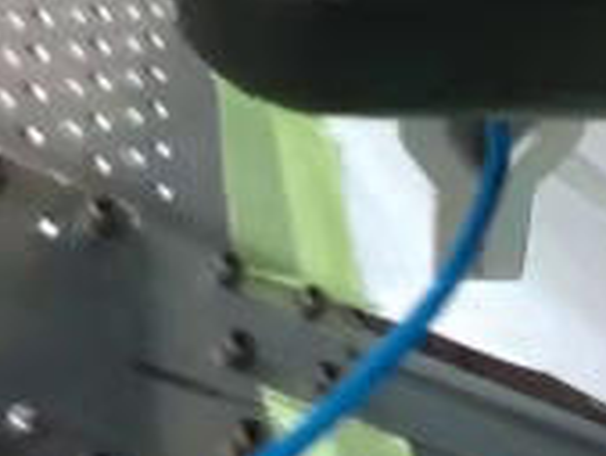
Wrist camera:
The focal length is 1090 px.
> So how far away from us is the spot at (514, 432) in this picture? Round it.
about 14 in
> What's the extra depth of the spot at (216, 174) beyond the spot at (41, 335)? Round it.
about 4 in
> Report the depth value at the spot at (105, 91). Round it.
about 14 in
> What's the distance to the spot at (23, 339) from the camera position? Round it.
about 10 in
